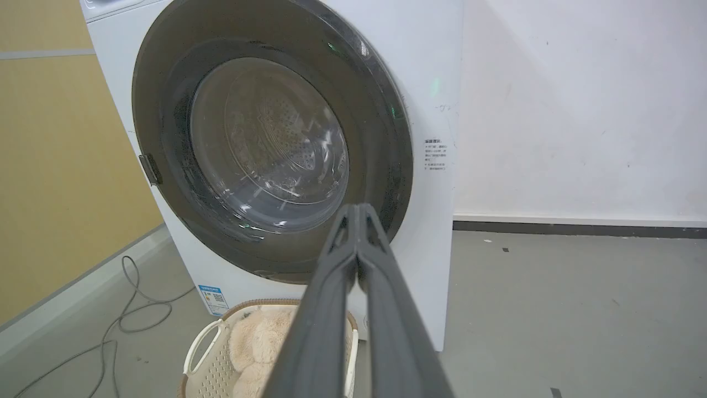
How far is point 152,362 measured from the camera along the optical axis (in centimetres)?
66.2

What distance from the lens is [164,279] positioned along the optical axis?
0.955 meters

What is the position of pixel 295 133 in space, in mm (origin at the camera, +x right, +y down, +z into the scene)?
(-95, -110, 465)

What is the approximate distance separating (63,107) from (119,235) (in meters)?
0.472

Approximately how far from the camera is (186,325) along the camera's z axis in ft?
2.490

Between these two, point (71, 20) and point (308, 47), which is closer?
point (308, 47)

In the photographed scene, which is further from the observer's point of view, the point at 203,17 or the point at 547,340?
the point at 547,340

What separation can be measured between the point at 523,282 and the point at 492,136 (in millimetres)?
436

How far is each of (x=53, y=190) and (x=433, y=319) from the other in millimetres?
1167

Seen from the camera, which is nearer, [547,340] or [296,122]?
[296,122]

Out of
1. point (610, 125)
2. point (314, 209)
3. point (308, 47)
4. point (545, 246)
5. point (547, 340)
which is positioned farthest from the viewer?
point (545, 246)

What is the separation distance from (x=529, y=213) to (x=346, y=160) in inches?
30.37

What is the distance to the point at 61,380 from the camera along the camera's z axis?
0.628 meters

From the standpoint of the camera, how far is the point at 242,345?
549mm

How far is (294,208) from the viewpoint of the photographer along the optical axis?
53.5cm

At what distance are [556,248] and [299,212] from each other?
2.771 feet

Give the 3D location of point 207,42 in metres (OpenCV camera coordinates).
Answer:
(-0.202, -0.218, 0.375)

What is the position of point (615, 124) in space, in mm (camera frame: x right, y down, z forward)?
(744, -206, 730)

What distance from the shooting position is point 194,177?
0.515m

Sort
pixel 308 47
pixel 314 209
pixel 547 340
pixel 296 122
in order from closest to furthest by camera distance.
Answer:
1. pixel 308 47
2. pixel 296 122
3. pixel 314 209
4. pixel 547 340

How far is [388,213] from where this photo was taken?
0.398 m

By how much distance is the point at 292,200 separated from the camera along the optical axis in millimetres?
530

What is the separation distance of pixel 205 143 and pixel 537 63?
2.765 feet
